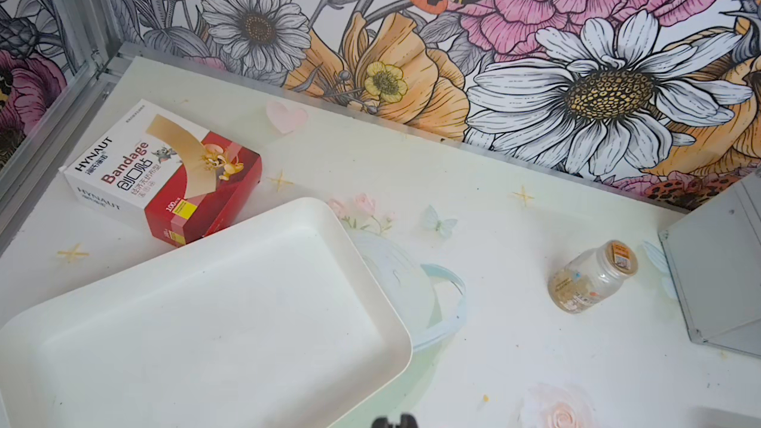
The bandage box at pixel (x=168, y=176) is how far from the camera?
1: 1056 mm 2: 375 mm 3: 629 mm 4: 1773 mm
2
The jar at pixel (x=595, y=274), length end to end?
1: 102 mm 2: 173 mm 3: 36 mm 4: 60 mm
1
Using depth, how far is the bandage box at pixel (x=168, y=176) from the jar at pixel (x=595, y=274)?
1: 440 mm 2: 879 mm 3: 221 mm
1
